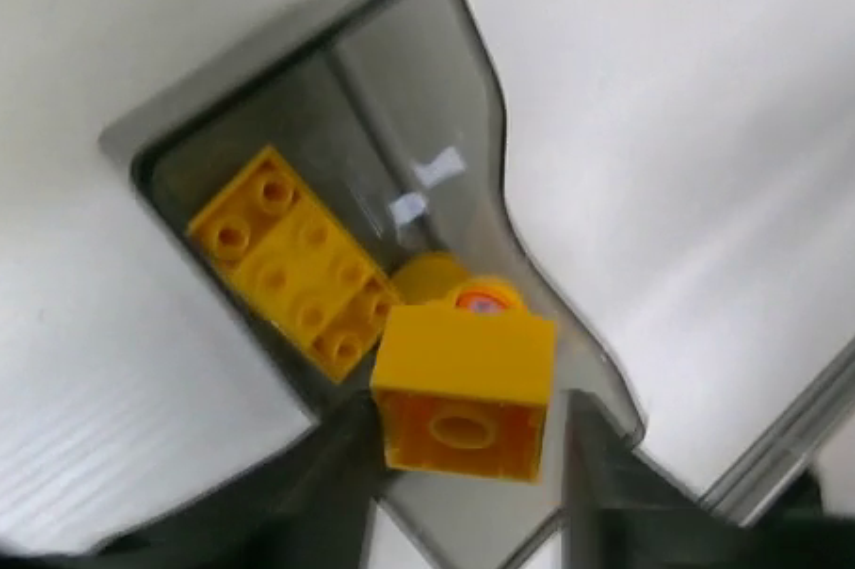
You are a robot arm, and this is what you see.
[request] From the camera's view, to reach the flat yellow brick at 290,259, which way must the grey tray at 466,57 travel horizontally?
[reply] left
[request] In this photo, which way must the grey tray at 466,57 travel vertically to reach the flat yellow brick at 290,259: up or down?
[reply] down
